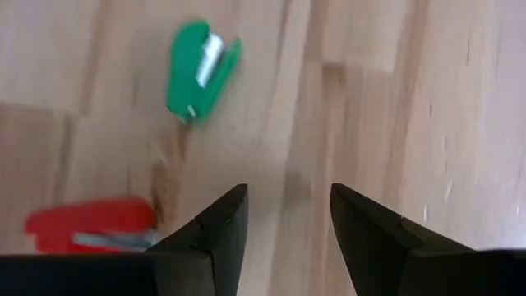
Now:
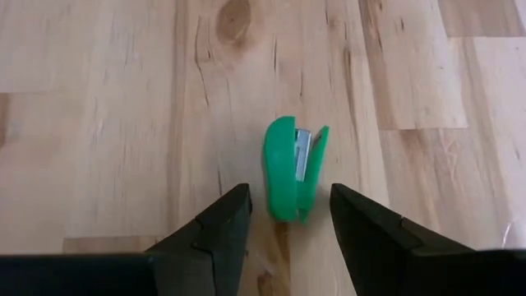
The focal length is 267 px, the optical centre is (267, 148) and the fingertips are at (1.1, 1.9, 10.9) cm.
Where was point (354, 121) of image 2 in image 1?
[281, 44]
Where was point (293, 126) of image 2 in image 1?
[206, 30]
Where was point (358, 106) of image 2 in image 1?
[290, 28]
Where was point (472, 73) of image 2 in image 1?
[417, 20]
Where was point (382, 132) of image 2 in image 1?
[305, 61]
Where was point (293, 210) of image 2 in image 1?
[185, 105]
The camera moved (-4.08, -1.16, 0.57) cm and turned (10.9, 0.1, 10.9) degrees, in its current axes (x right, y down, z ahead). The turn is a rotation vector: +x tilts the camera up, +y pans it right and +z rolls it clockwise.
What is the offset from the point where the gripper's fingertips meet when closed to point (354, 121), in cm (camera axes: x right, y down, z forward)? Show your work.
Match in image 1: (281, 44)
Lens distortion: small
Corrected for the turn = (281, 44) rotated by (-10.9, -0.1, -10.9) degrees = (266, 98)
Parallax in x = 266 − 354 = -88 px
Pixels from centre = 266 − 267 = -1 px
Depth = (focal length × move right − pixels from centre × move ahead) ÷ parallax = (267 × (-4.08) − (-1) × 0.57) ÷ (-88) = (-1089.36 − (-0.57)) ÷ (-88) = -1088.79 ÷ (-88) = 12.4 cm
Right of the camera = (x − centre x) × depth ÷ focal length = (354 − 267) × 12.4 ÷ 267 = 4.0 cm
Down from the camera = (y − centre y) × depth ÷ focal length = (121 − 148) × 12.4 ÷ 267 = -1.3 cm
From the fingertips = (right, down, depth) − fingertips = (4.0, -1.3, 12.4) − (1.1, 1.9, 10.9) = (2.9, -3.2, 1.5) cm
Between the fingers? no
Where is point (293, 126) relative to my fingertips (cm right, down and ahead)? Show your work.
Match in image 1: (206, 30)
Lens distortion: small
Corrected for the turn = (206, 30) rotated by (-10.9, -0.1, -10.9) degrees = (194, 99)
Parallax in x = 194 − 293 = -99 px
Pixels from centre = 194 − 267 = -73 px
Depth = (focal length × move right − pixels from centre × move ahead) ÷ parallax = (267 × (-4.08) − (-73) × 0.57) ÷ (-99) = (-1089.36 − (-41.61)) ÷ (-99) = -1047.75 ÷ (-99) = 10.6 cm
Right of the camera = (x − centre x) × depth ÷ focal length = (293 − 267) × 10.6 ÷ 267 = 1.0 cm
Down from the camera = (y − centre y) × depth ÷ focal length = (126 − 148) × 10.6 ÷ 267 = -0.9 cm
From the fingertips = (right, down, depth) − fingertips = (1.0, -0.9, 10.6) − (1.1, 1.9, 10.9) = (-0.1, -2.8, -0.3) cm
Between the fingers? no
